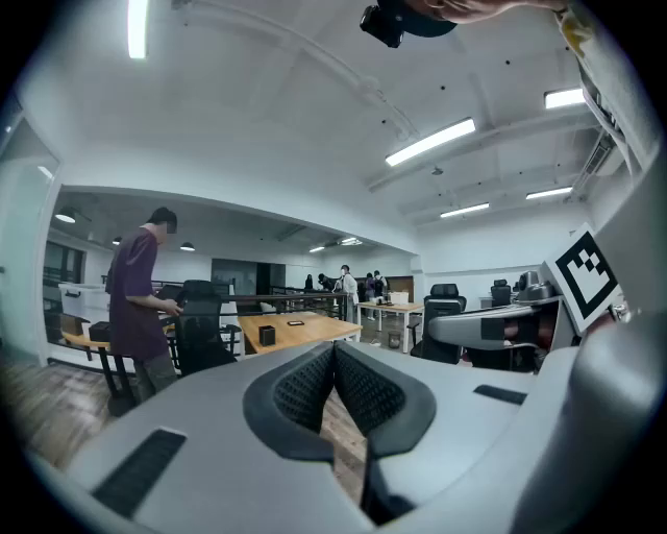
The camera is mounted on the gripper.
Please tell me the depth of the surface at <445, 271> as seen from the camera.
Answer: 442 centimeters or so.
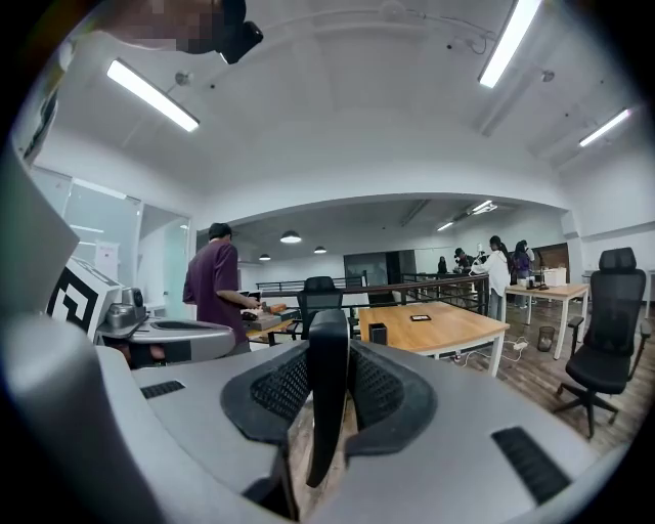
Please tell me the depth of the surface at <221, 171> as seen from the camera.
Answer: 233 centimeters or so.
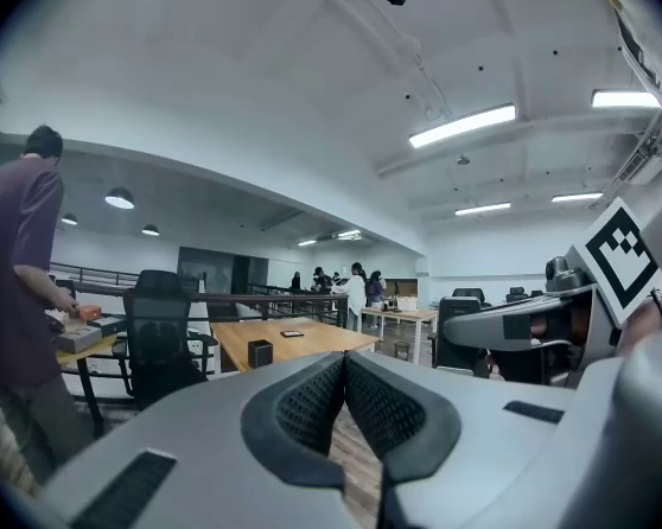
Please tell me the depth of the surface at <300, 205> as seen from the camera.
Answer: 229 centimeters or so.
